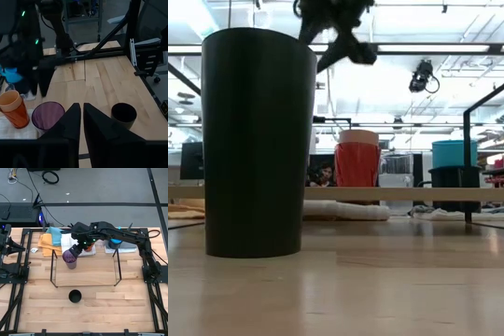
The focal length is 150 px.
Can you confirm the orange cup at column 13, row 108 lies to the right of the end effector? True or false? false
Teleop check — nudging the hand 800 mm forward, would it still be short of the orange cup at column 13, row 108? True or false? false
